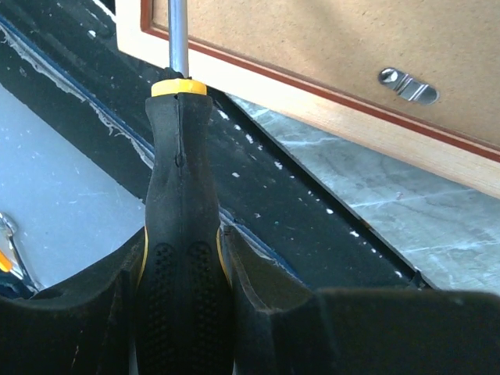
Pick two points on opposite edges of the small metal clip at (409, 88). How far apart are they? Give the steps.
Physical span ~ 2.5 cm
Endpoints: (380, 73), (435, 101)
Span in pixels = sqrt((435 - 380)**2 + (101 - 73)**2) = 62 px
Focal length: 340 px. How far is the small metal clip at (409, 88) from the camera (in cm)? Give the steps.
Distance from the camera = focal length * physical span / span in pixels = 340 * 2.5 / 62 = 13.7 cm
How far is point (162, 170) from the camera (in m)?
0.10
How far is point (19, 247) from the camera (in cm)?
48.0
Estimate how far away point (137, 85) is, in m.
0.20
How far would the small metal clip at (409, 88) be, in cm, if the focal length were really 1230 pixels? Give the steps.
Distance from the camera = focal length * physical span / span in pixels = 1230 * 2.5 / 62 = 49.6 cm
